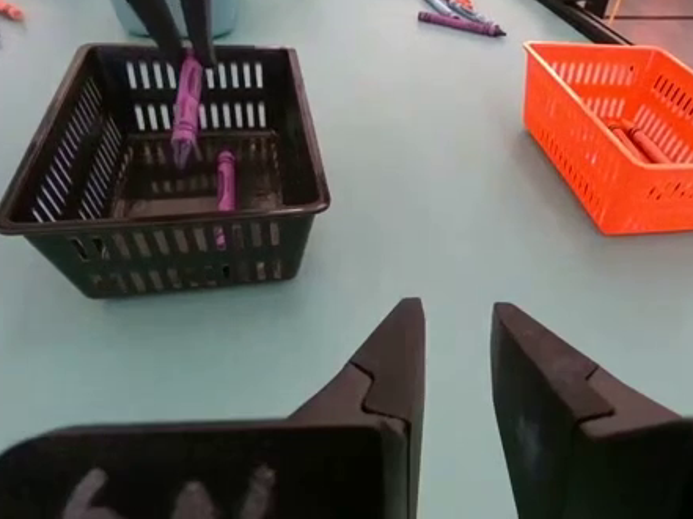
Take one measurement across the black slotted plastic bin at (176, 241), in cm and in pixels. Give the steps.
Real size ≈ 11.0 cm
Edge pixels: (18, 170), (322, 170)
Apparent size = 322 − 18 = 304 px
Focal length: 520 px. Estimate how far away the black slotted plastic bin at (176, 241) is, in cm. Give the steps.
Depth = focal length × real size ÷ apparent size = 520 × 11.0 ÷ 304 = 18.8 cm
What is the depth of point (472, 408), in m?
0.199
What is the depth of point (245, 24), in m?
0.453
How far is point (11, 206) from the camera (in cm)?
17.4
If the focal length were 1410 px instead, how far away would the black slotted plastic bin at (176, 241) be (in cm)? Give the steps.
Depth = focal length × real size ÷ apparent size = 1410 × 11.0 ÷ 304 = 51.0 cm
